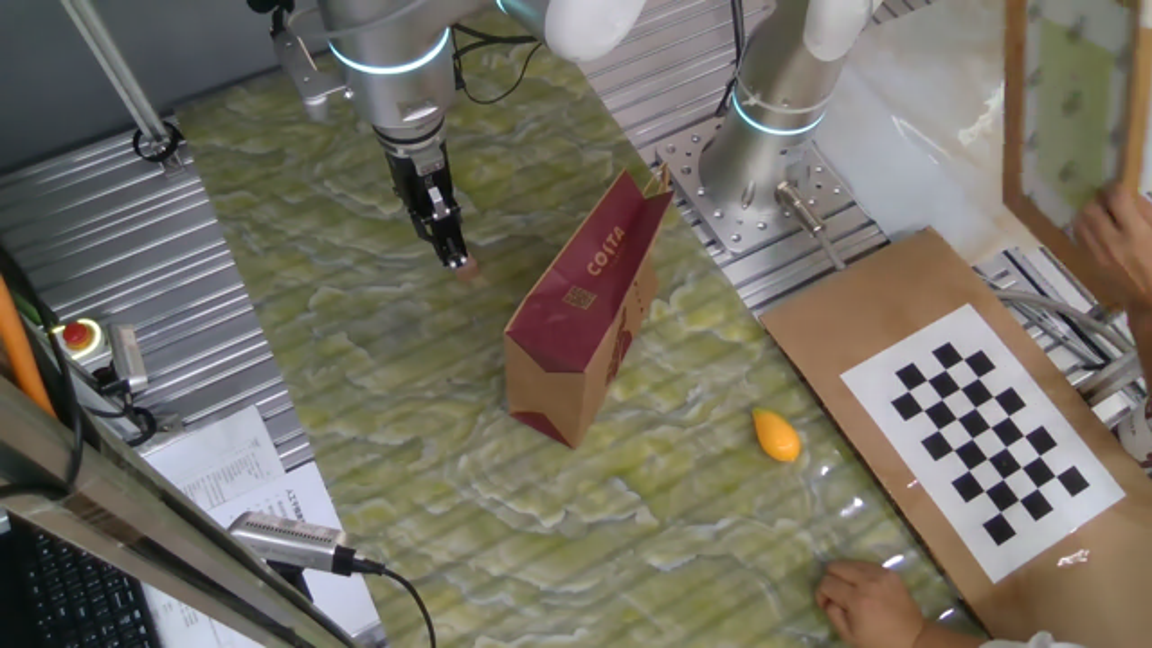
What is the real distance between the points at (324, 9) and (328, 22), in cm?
1.5
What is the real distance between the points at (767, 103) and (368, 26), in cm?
57.5
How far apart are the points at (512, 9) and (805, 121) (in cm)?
54.1
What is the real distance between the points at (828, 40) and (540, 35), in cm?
43.9
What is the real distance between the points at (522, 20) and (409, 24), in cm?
8.8
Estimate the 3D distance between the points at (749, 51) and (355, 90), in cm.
53.2
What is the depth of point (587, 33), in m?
0.63
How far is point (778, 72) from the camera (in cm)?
100.0
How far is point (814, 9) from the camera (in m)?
0.89
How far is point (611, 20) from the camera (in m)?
0.64
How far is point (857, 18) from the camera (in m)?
0.93
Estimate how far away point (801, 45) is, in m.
0.95
